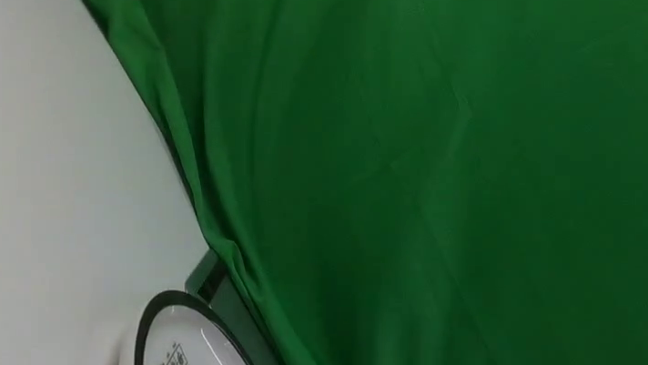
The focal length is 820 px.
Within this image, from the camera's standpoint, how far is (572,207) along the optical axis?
2.053 feet

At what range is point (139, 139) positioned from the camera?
637 millimetres

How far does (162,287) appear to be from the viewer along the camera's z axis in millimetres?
549

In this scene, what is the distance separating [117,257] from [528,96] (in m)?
0.319

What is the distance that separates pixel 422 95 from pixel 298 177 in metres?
0.118

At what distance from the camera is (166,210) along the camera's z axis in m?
0.618

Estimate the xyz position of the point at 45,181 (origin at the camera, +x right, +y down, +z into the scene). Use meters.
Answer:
(-0.150, 0.000, 0.469)

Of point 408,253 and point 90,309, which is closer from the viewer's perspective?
point 90,309

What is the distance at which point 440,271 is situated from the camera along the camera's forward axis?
2.166 ft

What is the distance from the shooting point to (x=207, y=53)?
0.641 m

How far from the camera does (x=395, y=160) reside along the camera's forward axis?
645 millimetres

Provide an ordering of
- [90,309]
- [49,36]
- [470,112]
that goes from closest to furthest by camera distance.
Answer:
1. [90,309]
2. [49,36]
3. [470,112]

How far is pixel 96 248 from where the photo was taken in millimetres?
489

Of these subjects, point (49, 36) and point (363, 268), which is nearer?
point (49, 36)

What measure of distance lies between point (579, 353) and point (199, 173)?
1.120 feet

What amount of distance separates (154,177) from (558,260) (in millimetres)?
319

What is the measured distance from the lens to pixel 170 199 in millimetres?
636

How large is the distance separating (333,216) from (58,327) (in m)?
0.286

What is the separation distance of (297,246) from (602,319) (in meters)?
0.254

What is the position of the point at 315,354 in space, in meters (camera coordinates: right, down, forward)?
(-0.007, 0.144, 0.685)

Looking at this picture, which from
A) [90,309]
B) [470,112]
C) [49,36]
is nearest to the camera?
[90,309]

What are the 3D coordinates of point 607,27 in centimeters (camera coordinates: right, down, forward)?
(20.6, -11.3, 58.8)
